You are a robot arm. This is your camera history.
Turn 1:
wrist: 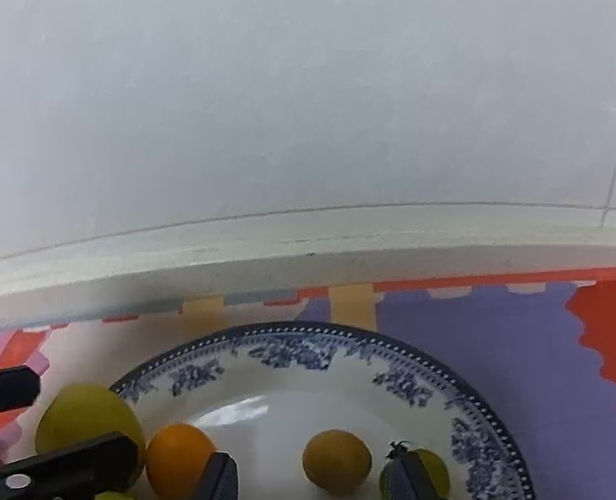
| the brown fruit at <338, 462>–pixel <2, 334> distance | 257 mm |
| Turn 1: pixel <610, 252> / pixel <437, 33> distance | 180 mm |
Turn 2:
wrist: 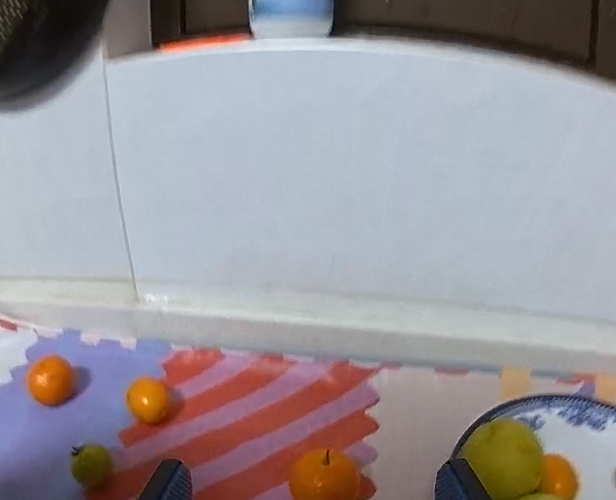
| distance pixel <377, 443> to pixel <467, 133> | 214 mm |
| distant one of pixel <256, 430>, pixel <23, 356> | Pixel <23, 356> |
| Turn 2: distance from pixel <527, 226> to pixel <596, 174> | 67 mm |
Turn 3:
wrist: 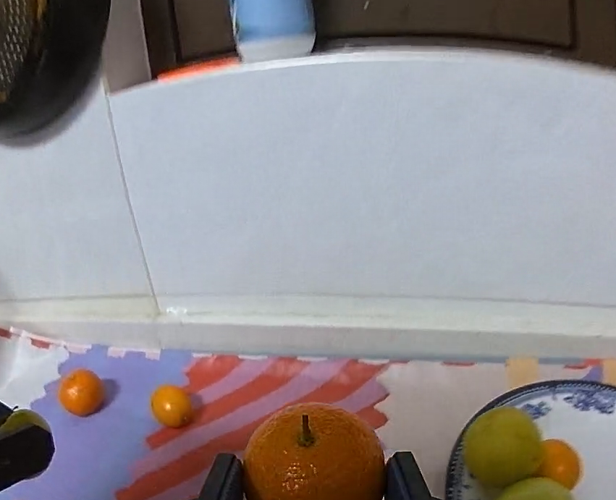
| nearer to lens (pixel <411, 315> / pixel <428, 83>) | Pixel <428, 83> |
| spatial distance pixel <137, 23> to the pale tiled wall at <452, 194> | 304 mm |
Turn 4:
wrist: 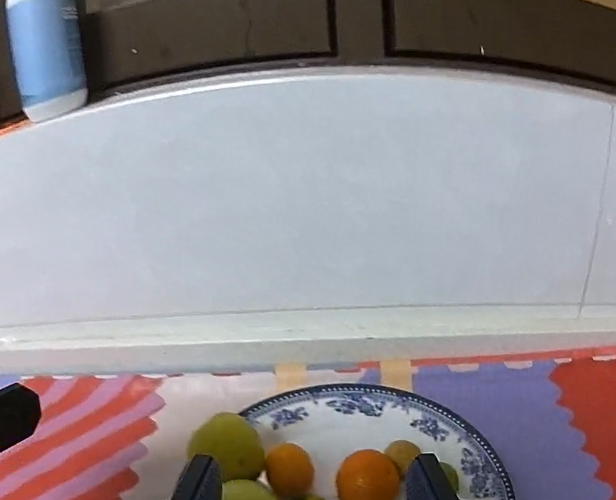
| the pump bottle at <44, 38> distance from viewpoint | 285 mm |
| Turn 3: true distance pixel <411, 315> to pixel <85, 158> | 301 mm |
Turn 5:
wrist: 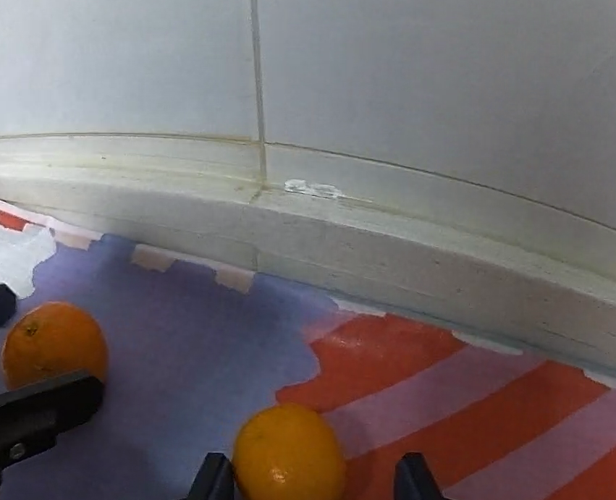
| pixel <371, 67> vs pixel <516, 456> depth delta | 37 mm |
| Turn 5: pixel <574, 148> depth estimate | 135 mm |
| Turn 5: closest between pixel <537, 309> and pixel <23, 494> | Pixel <23, 494> |
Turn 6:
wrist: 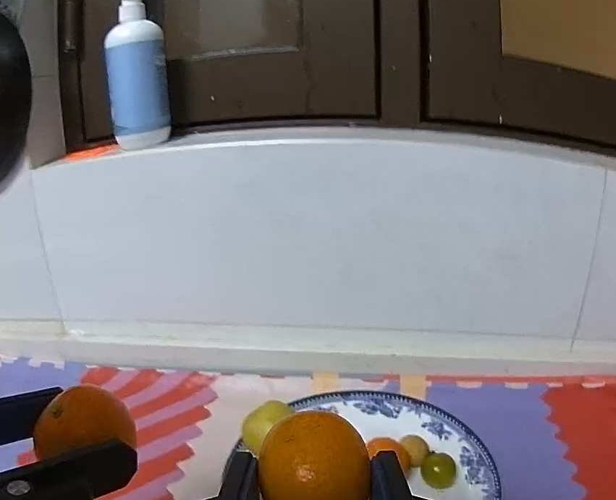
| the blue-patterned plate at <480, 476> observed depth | 297 mm |
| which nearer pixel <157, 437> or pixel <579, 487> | Pixel <579, 487> |
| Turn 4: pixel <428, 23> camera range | 329 mm |
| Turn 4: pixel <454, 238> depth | 333 mm |
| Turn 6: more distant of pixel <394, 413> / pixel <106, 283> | Pixel <106, 283> |
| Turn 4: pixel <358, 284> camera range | 352 mm |
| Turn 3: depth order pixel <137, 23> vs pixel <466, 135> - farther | Pixel <137, 23> |
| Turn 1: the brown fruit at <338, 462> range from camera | 155 mm |
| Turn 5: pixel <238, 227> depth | 179 mm |
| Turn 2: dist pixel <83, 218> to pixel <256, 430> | 225 mm |
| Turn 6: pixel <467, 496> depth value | 283 mm |
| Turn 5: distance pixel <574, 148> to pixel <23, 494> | 216 mm |
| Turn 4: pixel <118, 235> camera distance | 340 mm |
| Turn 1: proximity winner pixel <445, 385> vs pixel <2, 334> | Pixel <445, 385> |
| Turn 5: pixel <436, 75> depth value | 143 mm |
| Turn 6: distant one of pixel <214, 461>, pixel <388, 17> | Pixel <388, 17> |
